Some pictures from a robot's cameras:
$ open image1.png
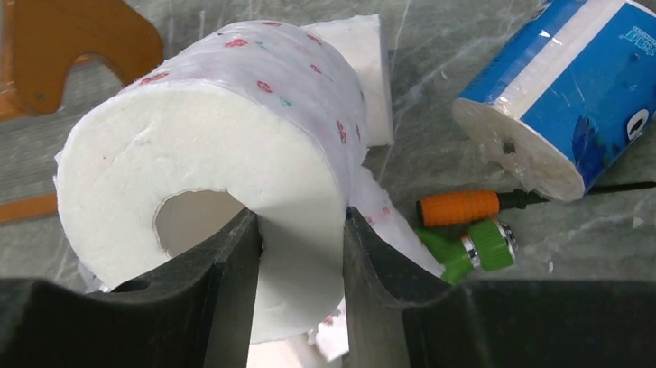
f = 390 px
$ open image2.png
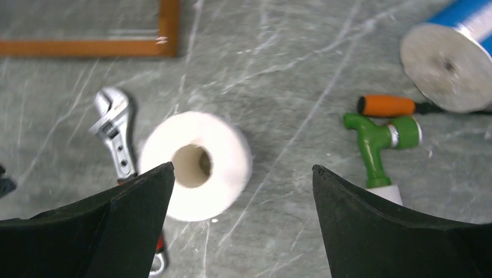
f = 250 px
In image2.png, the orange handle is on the right.
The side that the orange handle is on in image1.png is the right.
